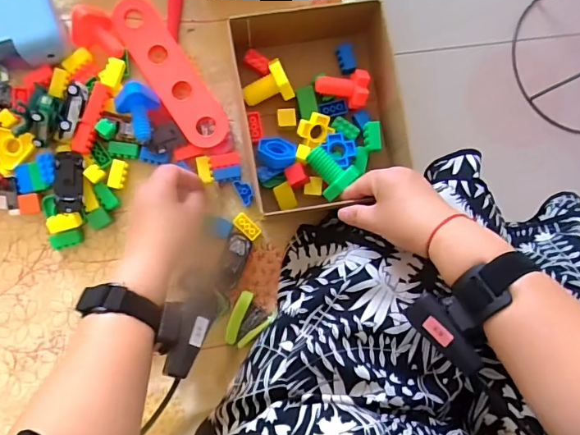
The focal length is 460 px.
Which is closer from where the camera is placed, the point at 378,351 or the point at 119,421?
the point at 119,421

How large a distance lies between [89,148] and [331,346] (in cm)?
33.8

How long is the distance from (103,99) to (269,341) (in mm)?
321

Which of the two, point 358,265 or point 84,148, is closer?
point 358,265

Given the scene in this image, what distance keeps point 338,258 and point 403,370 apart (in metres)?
0.13

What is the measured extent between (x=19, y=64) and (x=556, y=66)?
1085mm

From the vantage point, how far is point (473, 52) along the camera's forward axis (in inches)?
45.74

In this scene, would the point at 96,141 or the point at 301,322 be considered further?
the point at 96,141

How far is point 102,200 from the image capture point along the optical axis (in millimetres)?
512

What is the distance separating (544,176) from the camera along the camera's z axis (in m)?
1.16

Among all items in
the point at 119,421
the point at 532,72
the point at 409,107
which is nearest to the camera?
the point at 119,421

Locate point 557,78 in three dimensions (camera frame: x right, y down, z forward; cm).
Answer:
(62.1, -32.3, 106.8)

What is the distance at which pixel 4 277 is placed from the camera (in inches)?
20.35

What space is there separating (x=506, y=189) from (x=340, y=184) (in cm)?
89.4

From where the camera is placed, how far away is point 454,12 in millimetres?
1155

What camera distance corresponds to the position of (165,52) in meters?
0.53

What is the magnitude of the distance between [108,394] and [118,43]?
38.6 centimetres

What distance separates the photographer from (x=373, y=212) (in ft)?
1.38

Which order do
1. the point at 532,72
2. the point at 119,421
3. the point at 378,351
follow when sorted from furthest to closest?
the point at 532,72
the point at 378,351
the point at 119,421

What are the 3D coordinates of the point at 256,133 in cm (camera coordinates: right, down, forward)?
(-3.9, -9.6, 52.5)

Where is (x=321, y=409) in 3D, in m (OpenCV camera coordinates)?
(0.027, 0.161, 0.379)

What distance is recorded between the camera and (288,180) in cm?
51.3

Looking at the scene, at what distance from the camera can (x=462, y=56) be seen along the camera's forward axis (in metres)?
1.19
